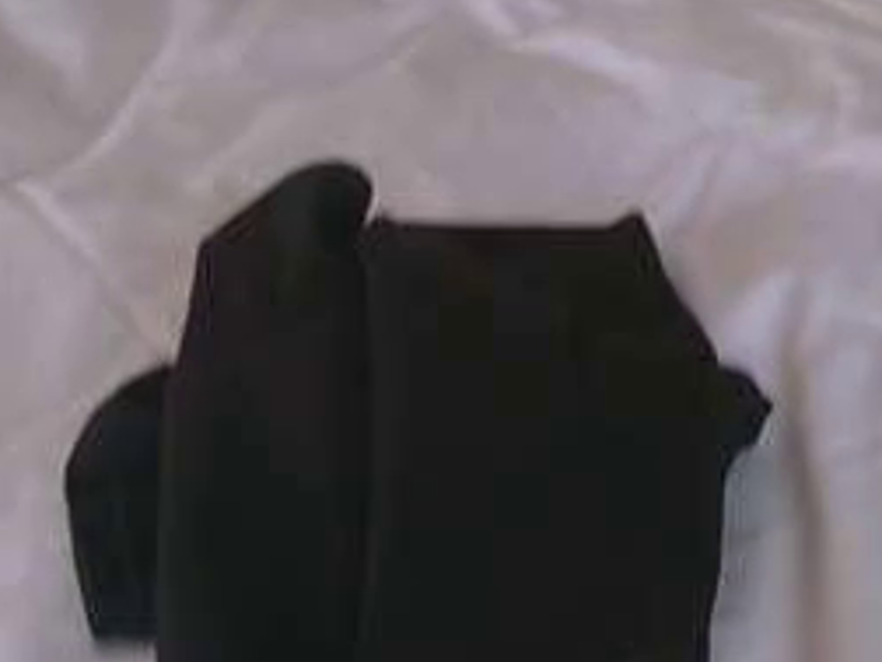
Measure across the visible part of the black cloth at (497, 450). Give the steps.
Real size ≈ 24.9 cm
Edge pixels: (77, 563), (750, 383)
Size in the image = sqrt((750 - 77)^2 + (563 - 383)^2) = 697 px
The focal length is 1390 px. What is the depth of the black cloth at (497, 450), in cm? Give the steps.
Distance from the camera = focal length * real size / size in the image = 1390 * 24.9 / 697 = 49.7 cm
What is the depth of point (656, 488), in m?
0.47
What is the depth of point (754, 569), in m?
0.47
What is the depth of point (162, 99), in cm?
87.1
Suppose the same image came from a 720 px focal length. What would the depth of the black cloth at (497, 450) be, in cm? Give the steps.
Distance from the camera = focal length * real size / size in the image = 720 * 24.9 / 697 = 25.7 cm
